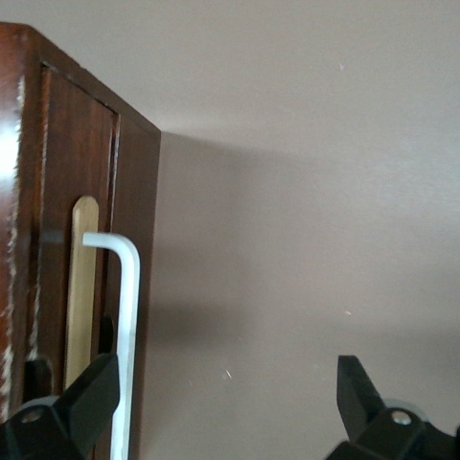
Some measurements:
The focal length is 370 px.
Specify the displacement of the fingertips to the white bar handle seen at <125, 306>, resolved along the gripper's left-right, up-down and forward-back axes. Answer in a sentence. From the current fingertip position, the white bar handle seen at <125, 306> is reached by moving 0.063 metres to the left, 0.016 metres up and 0.052 metres forward.
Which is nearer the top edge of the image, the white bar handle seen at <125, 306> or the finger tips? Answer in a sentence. The white bar handle seen at <125, 306> is closer to the top edge than the finger tips.
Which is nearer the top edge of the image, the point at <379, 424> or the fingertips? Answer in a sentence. The fingertips are closer to the top edge than the point at <379, 424>.
